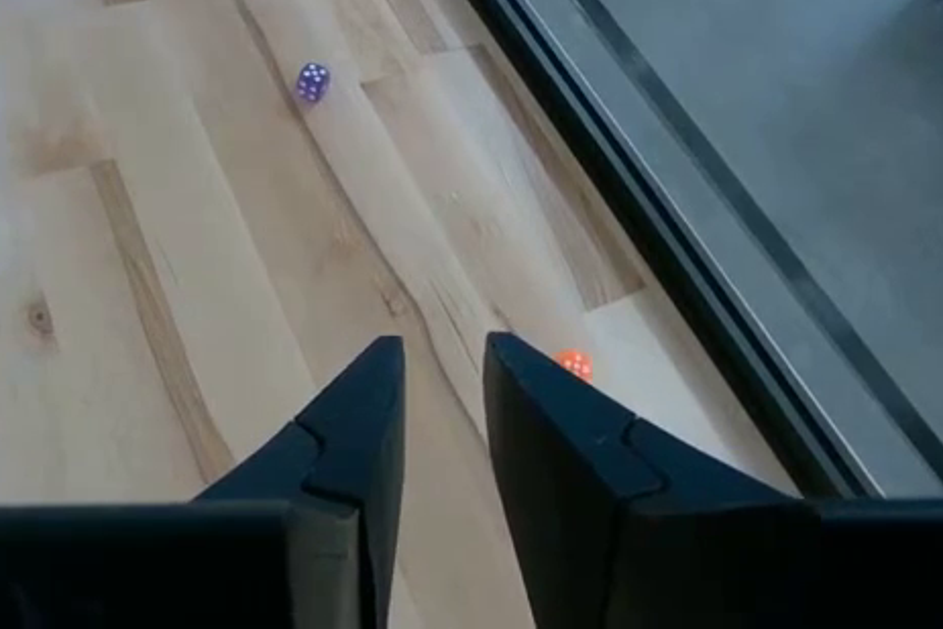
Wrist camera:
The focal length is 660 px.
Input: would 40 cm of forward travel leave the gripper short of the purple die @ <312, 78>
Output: No
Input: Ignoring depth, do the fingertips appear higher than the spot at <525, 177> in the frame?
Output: No.
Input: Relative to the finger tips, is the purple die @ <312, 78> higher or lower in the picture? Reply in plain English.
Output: In the picture, the purple die @ <312, 78> appears higher than the finger tips.
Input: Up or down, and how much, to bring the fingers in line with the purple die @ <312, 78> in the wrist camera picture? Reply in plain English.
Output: Offset is 2.4 cm up.
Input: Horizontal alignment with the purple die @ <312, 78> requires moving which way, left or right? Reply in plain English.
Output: I'm going with left.
